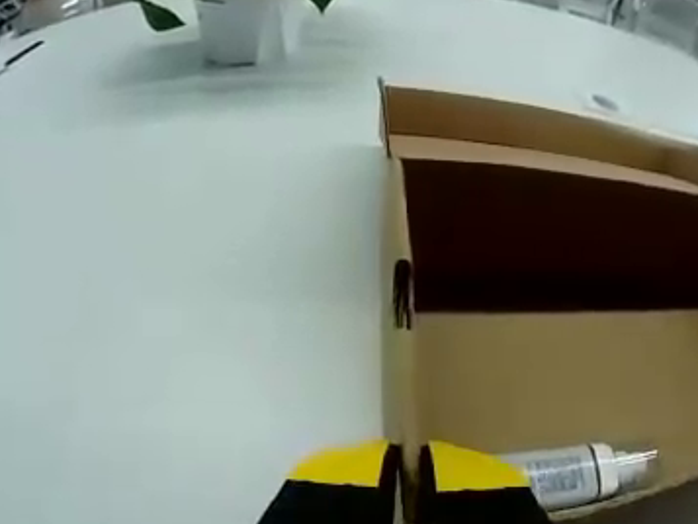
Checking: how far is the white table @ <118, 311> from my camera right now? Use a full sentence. The z-distance from the camera to the white table @ <118, 311> is 0.238 metres.
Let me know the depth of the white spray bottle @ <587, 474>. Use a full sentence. The picture puts the white spray bottle @ <587, 474> at a depth of 0.143 metres.
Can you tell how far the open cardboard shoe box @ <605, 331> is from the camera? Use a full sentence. The camera depth at the open cardboard shoe box @ <605, 331> is 0.222 metres.
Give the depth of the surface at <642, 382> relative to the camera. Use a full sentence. By my estimate, the surface at <642, 382> is 0.197 metres from the camera.
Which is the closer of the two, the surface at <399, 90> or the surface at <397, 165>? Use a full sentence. Of the surface at <399, 90> and the surface at <397, 165>, the shallower in depth is the surface at <397, 165>.
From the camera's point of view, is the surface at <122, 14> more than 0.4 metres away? Yes.
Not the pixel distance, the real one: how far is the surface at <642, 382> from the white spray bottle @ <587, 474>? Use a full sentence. The segment joining the surface at <642, 382> and the white spray bottle @ <587, 474> has a length of 0.093 metres.
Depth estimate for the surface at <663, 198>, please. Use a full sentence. The z-distance from the camera to the surface at <663, 198> is 0.188 metres.
